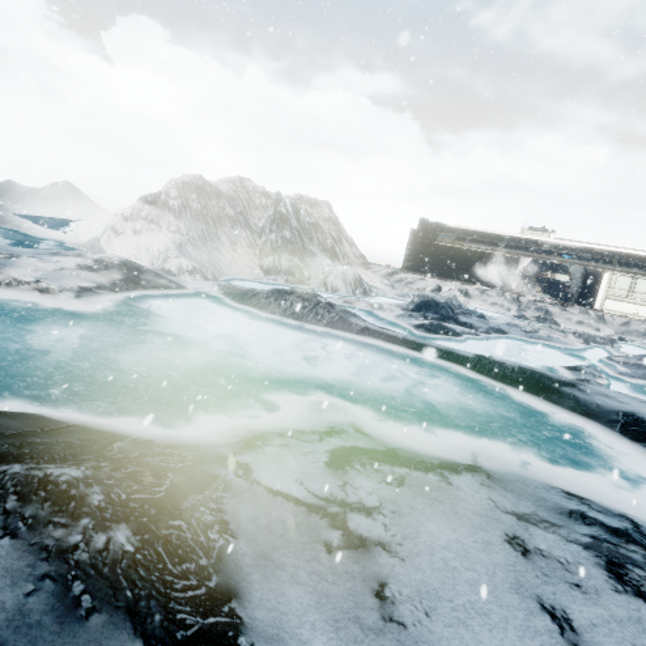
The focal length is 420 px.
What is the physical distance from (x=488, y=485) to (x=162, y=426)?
473cm

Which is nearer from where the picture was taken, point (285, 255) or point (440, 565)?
point (440, 565)

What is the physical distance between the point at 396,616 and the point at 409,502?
1.47 metres

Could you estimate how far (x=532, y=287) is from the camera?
129ft

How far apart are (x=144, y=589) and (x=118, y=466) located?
4.11 feet

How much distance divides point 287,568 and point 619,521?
4.73 metres

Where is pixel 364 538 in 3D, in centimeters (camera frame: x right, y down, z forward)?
(40, 220, 453)

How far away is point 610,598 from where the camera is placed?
432cm

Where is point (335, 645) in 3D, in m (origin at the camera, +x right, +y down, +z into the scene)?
(0.08, 2.47, 3.43)

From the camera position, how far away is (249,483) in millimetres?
4913

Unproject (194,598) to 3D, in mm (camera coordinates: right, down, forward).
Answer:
(-988, 2069, 3234)

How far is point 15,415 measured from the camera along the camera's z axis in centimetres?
521

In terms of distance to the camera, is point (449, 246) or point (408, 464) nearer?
point (408, 464)

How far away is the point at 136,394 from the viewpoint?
7.44 m

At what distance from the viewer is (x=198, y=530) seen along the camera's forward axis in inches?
149

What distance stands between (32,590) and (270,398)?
5554 millimetres

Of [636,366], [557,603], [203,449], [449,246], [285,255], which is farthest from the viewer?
[449,246]

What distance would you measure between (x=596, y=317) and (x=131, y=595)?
1239 inches

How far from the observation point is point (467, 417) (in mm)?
9664

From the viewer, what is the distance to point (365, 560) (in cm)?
428

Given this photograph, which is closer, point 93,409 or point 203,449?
point 203,449

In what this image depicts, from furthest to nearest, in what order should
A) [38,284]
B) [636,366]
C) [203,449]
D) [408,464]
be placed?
[636,366], [38,284], [408,464], [203,449]

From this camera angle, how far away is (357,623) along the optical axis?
3670mm
